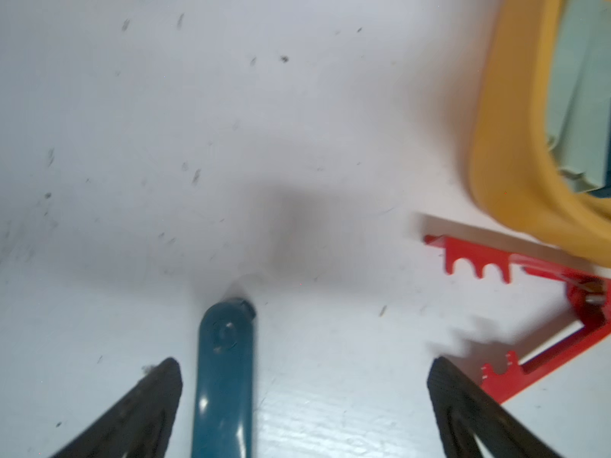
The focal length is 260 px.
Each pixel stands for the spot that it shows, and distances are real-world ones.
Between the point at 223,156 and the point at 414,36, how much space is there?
18.2cm

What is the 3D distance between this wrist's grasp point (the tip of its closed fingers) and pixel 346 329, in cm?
8.6

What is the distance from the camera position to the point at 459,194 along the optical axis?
19.6 centimetres

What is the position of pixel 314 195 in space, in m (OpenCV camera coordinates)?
(0.007, -0.023, 0.186)

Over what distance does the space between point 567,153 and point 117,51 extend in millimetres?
329

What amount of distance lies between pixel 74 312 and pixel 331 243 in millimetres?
170

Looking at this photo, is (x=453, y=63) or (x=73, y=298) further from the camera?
(x=453, y=63)

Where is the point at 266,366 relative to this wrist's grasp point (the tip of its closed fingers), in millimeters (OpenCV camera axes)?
(-25, 35, 73)

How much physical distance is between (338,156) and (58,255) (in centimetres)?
19.8

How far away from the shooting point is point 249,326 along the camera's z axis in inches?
5.75

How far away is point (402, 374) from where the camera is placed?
176 millimetres

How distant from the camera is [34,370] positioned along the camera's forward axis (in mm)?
156

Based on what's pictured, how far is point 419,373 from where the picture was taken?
17.7 centimetres

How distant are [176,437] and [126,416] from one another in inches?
4.75

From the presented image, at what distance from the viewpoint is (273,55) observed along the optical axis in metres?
0.20

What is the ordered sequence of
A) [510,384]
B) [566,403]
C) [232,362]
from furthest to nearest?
[566,403]
[510,384]
[232,362]

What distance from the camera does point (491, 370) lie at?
0.16 m

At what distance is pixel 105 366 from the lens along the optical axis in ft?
0.53

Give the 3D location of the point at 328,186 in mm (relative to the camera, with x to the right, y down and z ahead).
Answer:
(17, -29, 188)

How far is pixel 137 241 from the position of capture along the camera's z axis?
0.561 feet

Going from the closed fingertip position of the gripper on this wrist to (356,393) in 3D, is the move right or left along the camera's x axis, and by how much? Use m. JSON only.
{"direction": "right", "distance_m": 0.035}

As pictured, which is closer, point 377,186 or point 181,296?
point 181,296

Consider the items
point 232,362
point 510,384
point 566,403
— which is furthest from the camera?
point 566,403

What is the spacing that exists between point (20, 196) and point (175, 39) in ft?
0.48

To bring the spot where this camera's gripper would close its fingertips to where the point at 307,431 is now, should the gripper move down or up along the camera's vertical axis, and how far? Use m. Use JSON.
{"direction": "down", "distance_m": 0.073}

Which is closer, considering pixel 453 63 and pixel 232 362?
pixel 232 362

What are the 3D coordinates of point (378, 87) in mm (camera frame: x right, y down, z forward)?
(58, -105, 202)
